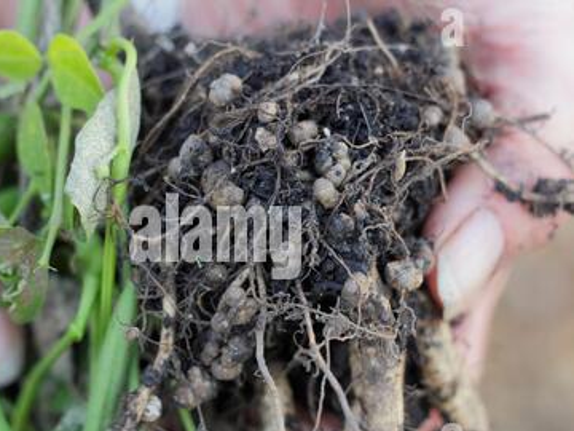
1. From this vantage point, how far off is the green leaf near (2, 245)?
31.5 cm
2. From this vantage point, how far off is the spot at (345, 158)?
30.3 cm
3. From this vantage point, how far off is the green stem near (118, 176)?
31.2 cm
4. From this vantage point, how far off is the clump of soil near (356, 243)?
30.4 cm
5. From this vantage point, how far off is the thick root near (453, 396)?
35.5 cm
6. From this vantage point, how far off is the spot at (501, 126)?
35.7 cm
